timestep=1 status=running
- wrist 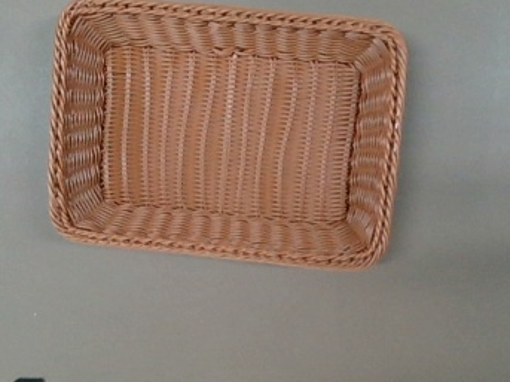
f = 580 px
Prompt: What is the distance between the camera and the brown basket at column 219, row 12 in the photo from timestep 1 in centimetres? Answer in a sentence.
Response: It's about 55.4 cm away.

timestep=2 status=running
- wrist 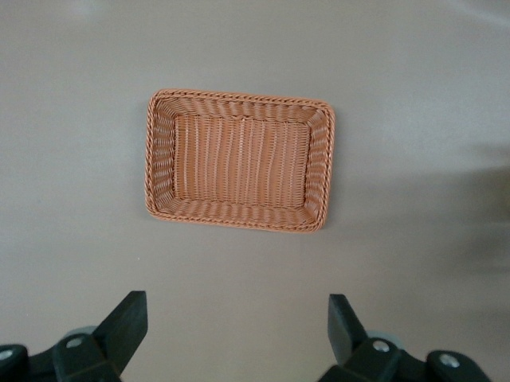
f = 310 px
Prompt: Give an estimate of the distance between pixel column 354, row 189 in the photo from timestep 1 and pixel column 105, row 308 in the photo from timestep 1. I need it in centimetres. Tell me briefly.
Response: 30.8 cm

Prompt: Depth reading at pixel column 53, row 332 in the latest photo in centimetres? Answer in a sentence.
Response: The depth is 68.8 cm.

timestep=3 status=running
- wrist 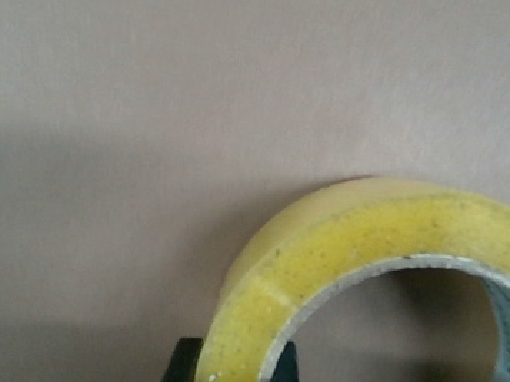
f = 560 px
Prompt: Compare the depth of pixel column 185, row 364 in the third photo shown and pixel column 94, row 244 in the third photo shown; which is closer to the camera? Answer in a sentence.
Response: Pixel column 185, row 364 in the third photo shown sits closer.

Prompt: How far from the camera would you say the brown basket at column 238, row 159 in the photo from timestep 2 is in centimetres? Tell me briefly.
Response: Looks like 62.4 cm.

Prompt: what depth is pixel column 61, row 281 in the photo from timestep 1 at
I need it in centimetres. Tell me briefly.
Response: Somewhere near 65.0 cm.

